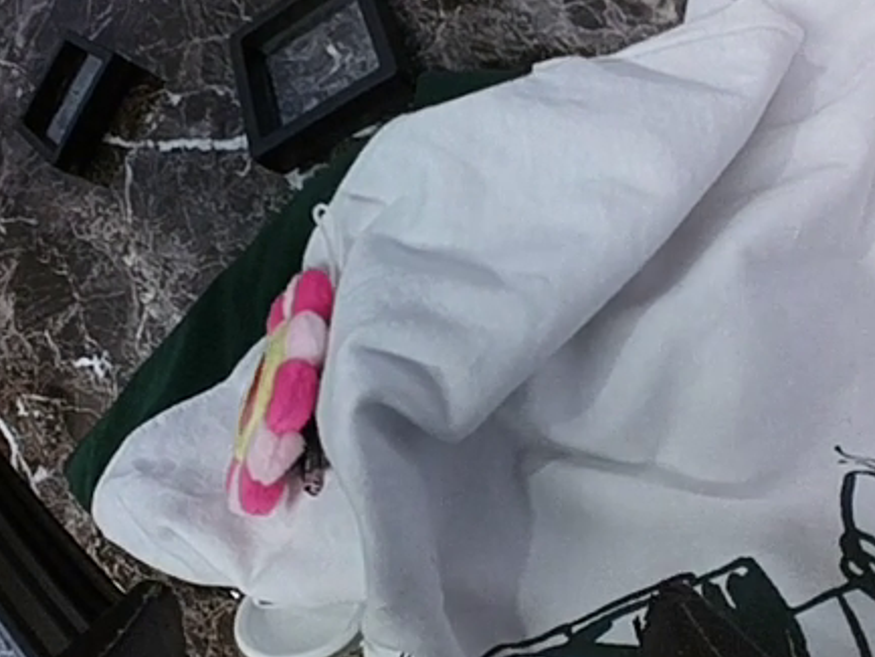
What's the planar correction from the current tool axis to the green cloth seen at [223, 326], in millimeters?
71 mm left, then 37 mm down
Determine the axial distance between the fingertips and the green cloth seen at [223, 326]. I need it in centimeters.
15.1 cm
